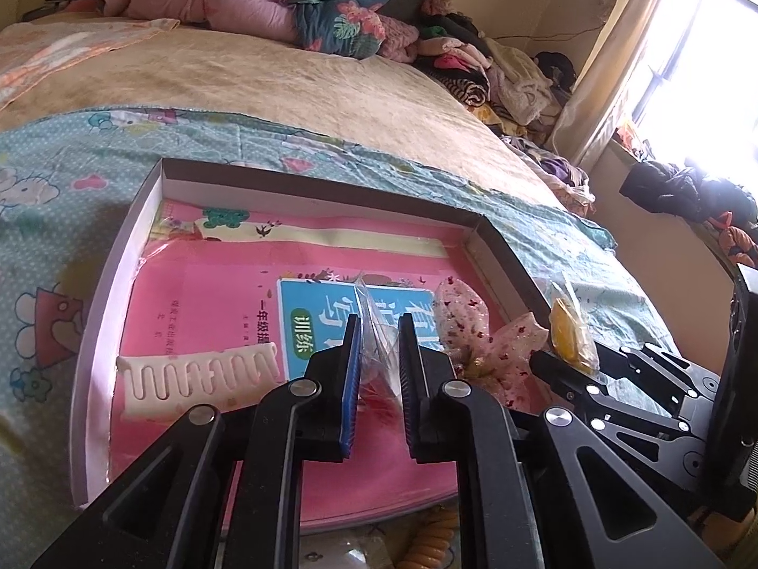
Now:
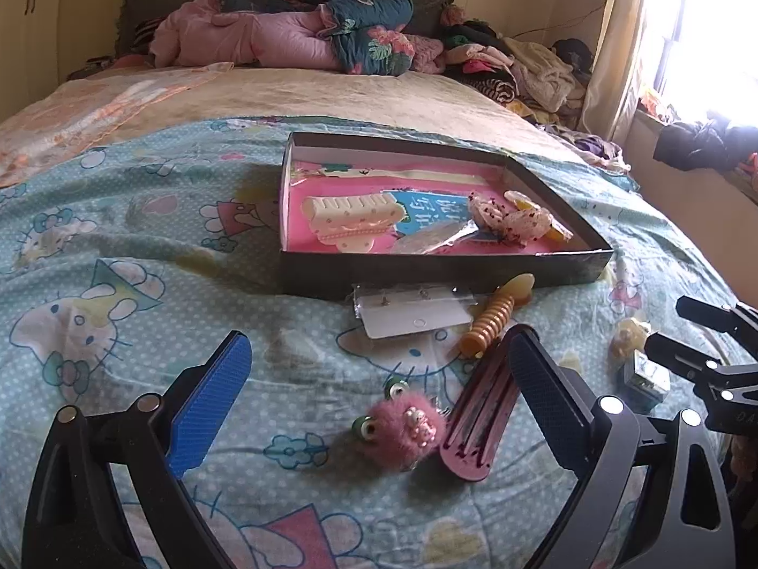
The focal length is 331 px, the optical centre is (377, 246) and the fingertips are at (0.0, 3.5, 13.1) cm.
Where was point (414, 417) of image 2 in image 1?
out of view
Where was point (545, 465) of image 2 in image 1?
out of view
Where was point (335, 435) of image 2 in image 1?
out of view
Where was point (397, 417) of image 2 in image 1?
out of view
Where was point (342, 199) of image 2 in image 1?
[177, 377]
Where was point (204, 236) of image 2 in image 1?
[14, 364]
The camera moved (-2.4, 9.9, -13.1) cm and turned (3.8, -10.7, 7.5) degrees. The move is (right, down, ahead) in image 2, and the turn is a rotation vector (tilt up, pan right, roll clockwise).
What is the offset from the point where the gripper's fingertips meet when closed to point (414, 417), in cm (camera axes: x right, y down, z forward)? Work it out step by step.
Match in image 1: out of view, so can't triangulate
Estimated depth ≈ 12.8 cm
Right of the camera ≈ 1.6 cm
Down from the camera ≈ 7.3 cm
From the fingertips = (right, down, depth) - fingertips = (1.6, 7.3, 12.8) - (0.0, 3.5, 13.1) = (1.6, 3.8, -0.3) cm
If I closed now, would that point be between the fingertips? no
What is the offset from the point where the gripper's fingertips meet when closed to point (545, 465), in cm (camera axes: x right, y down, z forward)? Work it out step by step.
Match in image 1: out of view, so can't triangulate
Estimated depth ≈ 13.5 cm
Right of the camera ≈ 9.2 cm
Down from the camera ≈ 12.1 cm
From the fingertips = (right, down, depth) - fingertips = (9.2, 12.1, 13.5) - (0.0, 3.5, 13.1) = (9.2, 8.6, 0.4) cm
If I closed now, would that point be between the fingertips? no
